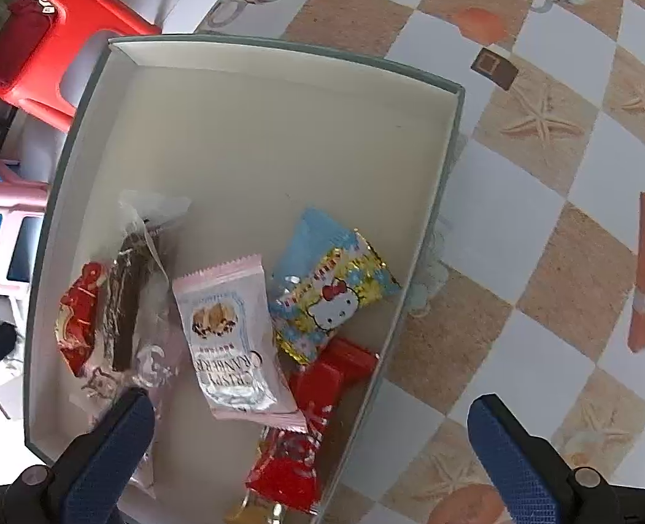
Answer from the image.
dist the Hello Kitty packet at pixel column 330, row 297 to the shallow white box at pixel column 281, row 51 ... 12 cm
depth to the shallow white box at pixel column 281, row 51 ... 17 cm
point-to-point distance the pink-white cranberry packet at pixel column 226, row 334–the red bar at pixel column 305, row 438 ... 6 cm
distance from camera to the pink-white cranberry packet at pixel column 226, row 334 ... 16 cm
the Hello Kitty packet at pixel column 330, row 297 depth (from camera) ... 16 cm
the spot at pixel column 146, row 119 to the red bar at pixel column 305, row 438 depth separation ... 5 cm
the tablecloth at pixel column 551, row 174 to the spot at pixel column 463, row 405 straight line ... 13 cm
